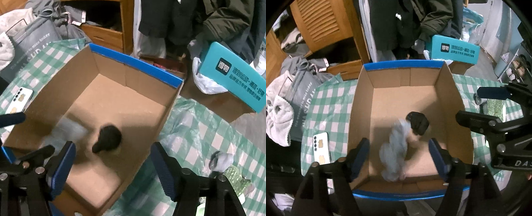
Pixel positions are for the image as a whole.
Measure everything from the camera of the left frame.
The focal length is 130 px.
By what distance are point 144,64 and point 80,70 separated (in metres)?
0.158

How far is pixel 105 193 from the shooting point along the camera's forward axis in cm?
23.6

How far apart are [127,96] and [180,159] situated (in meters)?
0.199

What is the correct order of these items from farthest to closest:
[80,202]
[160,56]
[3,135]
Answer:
[160,56]
[3,135]
[80,202]

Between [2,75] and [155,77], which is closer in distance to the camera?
[155,77]

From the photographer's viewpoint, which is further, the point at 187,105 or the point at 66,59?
the point at 66,59

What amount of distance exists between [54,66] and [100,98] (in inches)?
9.10

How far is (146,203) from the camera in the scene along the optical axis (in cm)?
22.1

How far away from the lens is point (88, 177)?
249mm

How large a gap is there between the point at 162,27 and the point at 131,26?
0.969 ft

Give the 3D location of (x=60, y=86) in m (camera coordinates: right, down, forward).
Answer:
(-0.158, -0.049, 0.263)

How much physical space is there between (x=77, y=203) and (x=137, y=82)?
29.9 centimetres

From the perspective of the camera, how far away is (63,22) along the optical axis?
689mm

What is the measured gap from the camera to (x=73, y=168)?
0.255 m

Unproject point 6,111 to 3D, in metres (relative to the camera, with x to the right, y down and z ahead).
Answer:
(-0.422, 0.010, 0.303)

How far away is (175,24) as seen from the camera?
0.427 meters

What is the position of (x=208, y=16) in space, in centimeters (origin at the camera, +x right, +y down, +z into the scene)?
(30.6, -34.4, 36.5)

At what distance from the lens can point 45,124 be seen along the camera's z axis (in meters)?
0.265

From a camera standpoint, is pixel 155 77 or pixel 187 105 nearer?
pixel 155 77

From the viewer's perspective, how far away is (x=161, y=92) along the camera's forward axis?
0.933 feet

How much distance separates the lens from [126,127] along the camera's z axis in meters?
0.303

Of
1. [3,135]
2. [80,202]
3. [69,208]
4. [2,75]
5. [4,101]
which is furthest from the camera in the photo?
[2,75]

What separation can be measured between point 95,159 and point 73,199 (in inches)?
4.16
